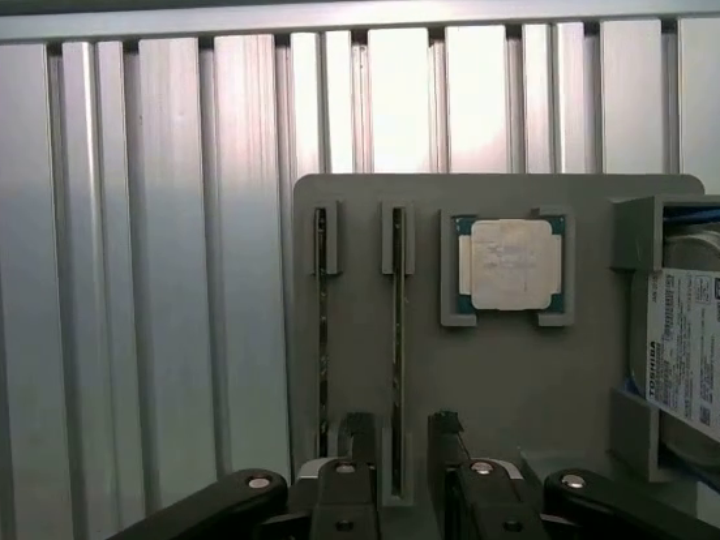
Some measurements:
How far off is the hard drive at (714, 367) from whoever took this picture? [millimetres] around 183 mm
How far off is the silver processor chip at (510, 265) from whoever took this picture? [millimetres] around 242 mm
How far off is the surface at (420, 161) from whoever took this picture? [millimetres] around 262 mm
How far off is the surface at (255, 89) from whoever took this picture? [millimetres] around 266 mm
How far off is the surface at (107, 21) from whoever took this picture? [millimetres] around 268 mm
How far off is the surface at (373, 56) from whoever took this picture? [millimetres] around 263 mm
